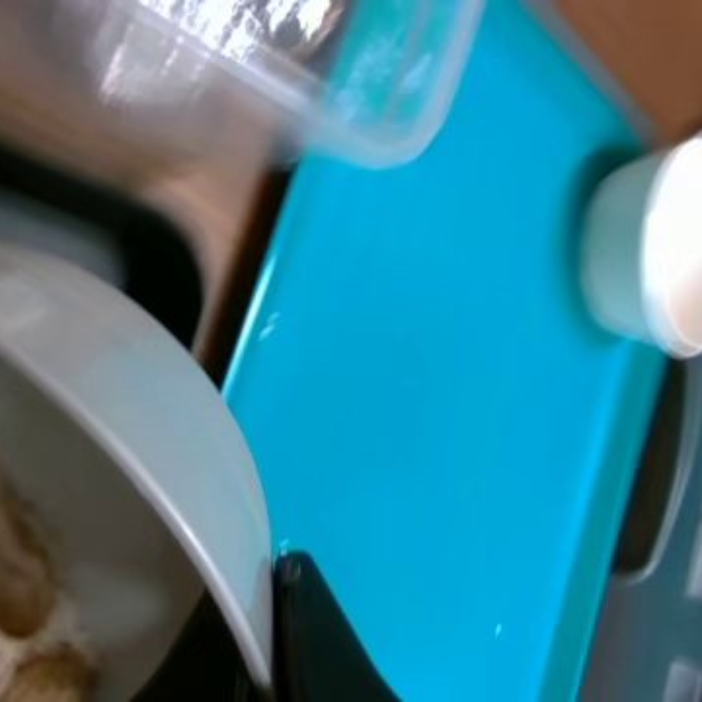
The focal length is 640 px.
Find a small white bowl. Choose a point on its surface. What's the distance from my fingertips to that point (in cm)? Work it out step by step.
Where the fingertips would meet: pixel (262, 577), depth ≈ 9.5 cm
Small white bowl: pixel (693, 260), depth ≈ 39.3 cm
Ahead = object depth − fingertip depth = 39.3 − 9.5 = 29.8 cm
Right of the fingertips ≈ 26.6 cm
Down from the fingertips ≈ -9.2 cm
Total distance = √(ahead² + right² + down²) = √(29.8² + 26.6² + (-9.2)²) = 41.0 cm
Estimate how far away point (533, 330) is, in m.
0.34
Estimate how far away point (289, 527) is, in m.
0.26
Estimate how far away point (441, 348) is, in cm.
30.5
